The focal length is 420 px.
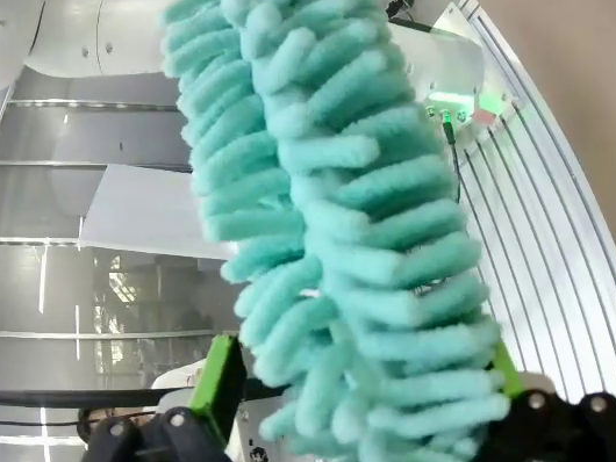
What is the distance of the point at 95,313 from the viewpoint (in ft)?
7.62

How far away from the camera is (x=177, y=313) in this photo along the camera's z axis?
2.54m

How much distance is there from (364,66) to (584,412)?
0.11 meters

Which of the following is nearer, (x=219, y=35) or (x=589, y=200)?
(x=219, y=35)

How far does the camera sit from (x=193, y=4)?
0.13 m

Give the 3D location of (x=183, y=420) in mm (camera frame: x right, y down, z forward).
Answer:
(-32, 48, 95)

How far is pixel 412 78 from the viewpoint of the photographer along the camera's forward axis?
0.54 m

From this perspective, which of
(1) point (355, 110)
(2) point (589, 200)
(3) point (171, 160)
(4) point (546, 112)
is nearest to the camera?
(1) point (355, 110)

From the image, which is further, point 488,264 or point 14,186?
point 14,186

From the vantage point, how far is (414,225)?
0.347 feet

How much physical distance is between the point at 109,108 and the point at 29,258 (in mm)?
1344

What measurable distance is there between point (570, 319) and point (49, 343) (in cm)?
259.9

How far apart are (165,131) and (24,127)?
113.9 cm

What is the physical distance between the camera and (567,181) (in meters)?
0.45

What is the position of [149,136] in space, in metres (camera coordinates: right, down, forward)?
(-1.239, -0.726, 3.028)

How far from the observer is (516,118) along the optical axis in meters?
0.52

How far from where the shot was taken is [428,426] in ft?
0.29

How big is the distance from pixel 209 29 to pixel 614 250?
1.553 ft

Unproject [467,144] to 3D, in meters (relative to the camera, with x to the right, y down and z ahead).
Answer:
(0.246, -0.134, 0.601)

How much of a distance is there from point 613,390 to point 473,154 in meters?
0.40

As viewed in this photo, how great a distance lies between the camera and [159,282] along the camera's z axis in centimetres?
256.8

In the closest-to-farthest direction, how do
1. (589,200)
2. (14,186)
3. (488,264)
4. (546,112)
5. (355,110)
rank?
(355,110)
(589,200)
(546,112)
(488,264)
(14,186)
